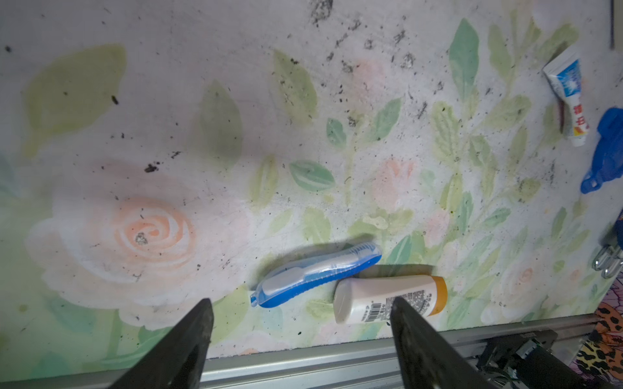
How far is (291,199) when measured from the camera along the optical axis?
0.156m

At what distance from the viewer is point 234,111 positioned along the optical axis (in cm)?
12.7

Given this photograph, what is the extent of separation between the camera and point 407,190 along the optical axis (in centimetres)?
18.8

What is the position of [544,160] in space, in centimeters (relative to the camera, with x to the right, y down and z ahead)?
(26.8, -2.9, 24.3)

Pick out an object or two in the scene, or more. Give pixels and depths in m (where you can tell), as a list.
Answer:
- blue toothbrush [317,273]: 0.163 m
- white gold-capped bottle [388,295]

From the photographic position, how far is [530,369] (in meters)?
0.337

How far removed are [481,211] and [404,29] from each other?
0.193 metres

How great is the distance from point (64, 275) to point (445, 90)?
27.9 centimetres

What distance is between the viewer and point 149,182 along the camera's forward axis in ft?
0.405

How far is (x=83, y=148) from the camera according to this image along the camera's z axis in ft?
0.361

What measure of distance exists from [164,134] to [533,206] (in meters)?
0.384

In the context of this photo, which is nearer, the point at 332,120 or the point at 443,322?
the point at 332,120

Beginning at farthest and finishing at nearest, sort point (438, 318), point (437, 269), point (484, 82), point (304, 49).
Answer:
point (438, 318)
point (437, 269)
point (484, 82)
point (304, 49)

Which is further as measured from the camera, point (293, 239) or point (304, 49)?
point (293, 239)

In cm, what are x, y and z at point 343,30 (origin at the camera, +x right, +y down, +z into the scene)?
(2.4, -9.1, 13.5)

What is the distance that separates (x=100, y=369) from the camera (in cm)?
14.6

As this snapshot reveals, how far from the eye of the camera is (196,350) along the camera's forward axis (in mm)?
82

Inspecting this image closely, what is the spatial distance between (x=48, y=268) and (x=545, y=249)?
0.515m
